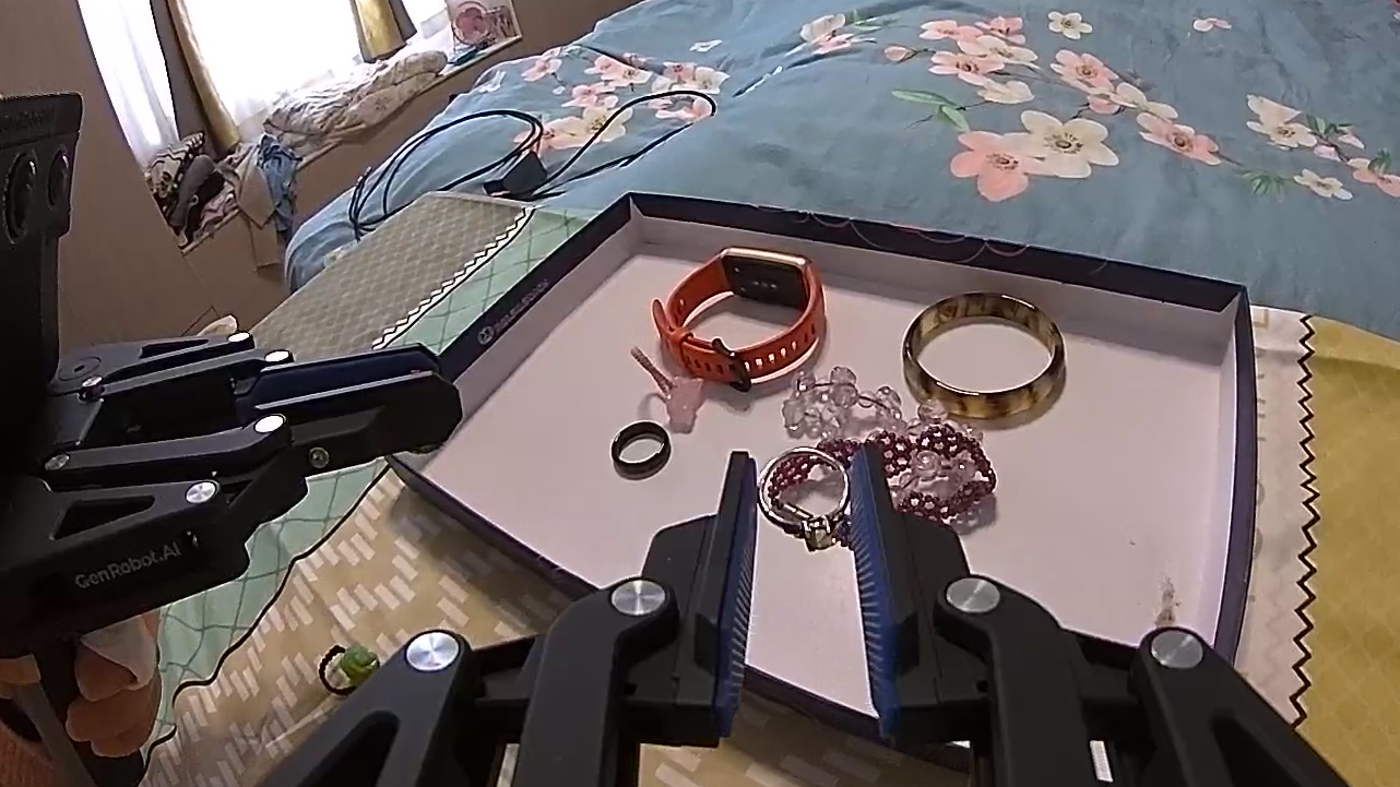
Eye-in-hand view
Q: When the tray at (x=1125, y=495) is dragged toward the photo's centre, which side of it trails, left or right?
A: right
Q: If arms enter from the left and right edges of the photo and the nearer arm always does the grasp, should the right arm take the tray at (x=1125, y=495)?
A: yes
